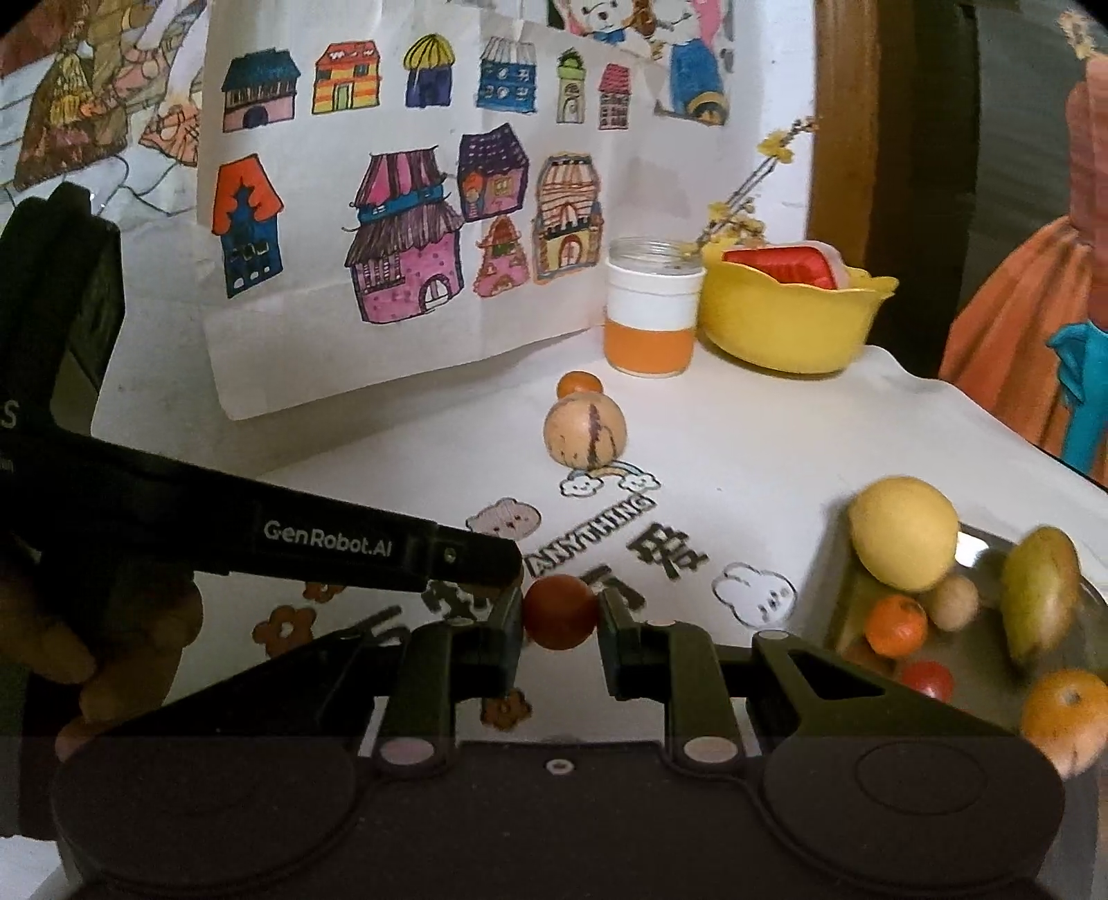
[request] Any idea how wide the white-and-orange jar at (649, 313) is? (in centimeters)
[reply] ~7.5 centimeters
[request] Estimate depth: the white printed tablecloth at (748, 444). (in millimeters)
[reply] ~344 millimeters
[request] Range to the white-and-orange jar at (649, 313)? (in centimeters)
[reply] ~39.4 centimeters
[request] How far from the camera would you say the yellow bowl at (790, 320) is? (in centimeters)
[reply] ~38.4 centimeters
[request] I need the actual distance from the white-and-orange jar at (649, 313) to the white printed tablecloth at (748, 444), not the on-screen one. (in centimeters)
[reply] ~13.2 centimeters
